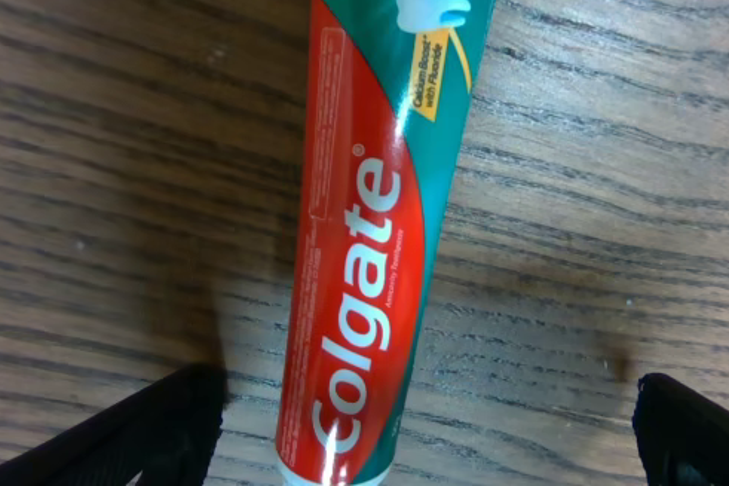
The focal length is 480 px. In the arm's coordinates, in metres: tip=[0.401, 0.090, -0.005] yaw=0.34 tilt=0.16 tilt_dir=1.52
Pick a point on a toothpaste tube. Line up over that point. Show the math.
Toothpaste tube: at (403, 2)
Spot straight below the gripper: (419, 372)
Offset right in the picture ≈ -0.004 m
Offset up in the picture ≈ 0.069 m
Picture right, in the arm's axes = (cos(yaw), sin(yaw)) = (cos(0.34), sin(0.34)) = (0.943, 0.333)
Picture up, in the arm's axes = (-sin(yaw), cos(yaw)) = (-0.333, 0.943)
Move = offset right · picture right + offset up · picture up = -0.004 · (0.943, 0.333) + 0.069 · (-0.333, 0.943) = (-0.027, 0.064) m
Target = tip + move = (0.401, 0.090) + (-0.027, 0.064) = (0.374, 0.154) m
Distance to move = √((-0.027)² + 0.064²) = 0.069 m
Already lined up (within 0.02 m)? 0.069 ≥ 0.02, so no
